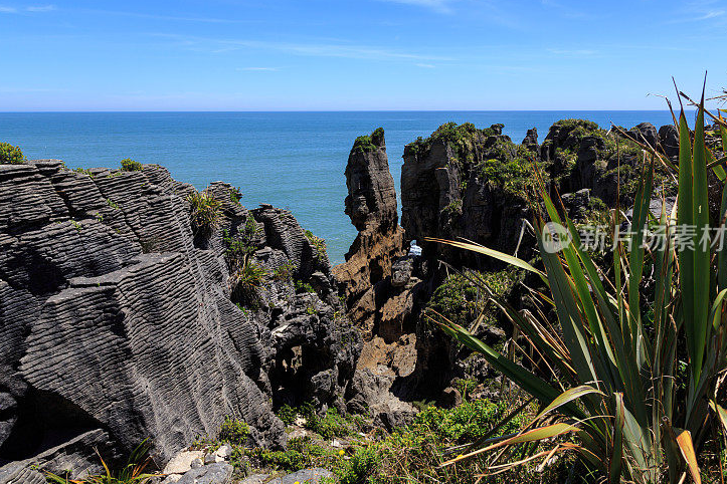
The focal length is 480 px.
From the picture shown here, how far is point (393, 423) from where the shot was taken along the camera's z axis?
14640mm

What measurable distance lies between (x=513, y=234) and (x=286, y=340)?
31.0ft

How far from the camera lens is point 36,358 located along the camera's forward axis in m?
7.99

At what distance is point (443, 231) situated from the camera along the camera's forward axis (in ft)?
76.8

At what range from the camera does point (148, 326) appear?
9.25 m

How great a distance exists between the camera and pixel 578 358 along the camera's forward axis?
9.70 ft

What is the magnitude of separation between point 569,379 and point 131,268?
825 centimetres

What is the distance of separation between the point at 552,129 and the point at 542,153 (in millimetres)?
2915

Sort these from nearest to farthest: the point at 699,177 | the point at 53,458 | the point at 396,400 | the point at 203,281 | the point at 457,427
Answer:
the point at 699,177 → the point at 457,427 → the point at 53,458 → the point at 203,281 → the point at 396,400

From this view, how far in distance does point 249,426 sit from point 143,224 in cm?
532

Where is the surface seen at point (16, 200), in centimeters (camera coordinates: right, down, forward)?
(-584, -70, 814)

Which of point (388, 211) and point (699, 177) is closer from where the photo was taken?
point (699, 177)

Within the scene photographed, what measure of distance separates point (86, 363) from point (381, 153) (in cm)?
2150

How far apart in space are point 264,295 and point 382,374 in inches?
375

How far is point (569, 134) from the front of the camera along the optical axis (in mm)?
26894

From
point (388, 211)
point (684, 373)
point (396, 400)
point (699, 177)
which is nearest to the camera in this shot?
point (699, 177)

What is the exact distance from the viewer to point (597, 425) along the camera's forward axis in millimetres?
2905

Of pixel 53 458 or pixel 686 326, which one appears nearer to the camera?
pixel 686 326

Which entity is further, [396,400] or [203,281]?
[396,400]

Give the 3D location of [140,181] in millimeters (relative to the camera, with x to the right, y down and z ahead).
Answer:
(-4769, -1301, 10326)

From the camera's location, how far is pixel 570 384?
3314 millimetres

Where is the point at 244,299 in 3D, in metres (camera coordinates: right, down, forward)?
(-3.28, 1.59, 13.38)

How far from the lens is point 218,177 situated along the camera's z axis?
73322mm
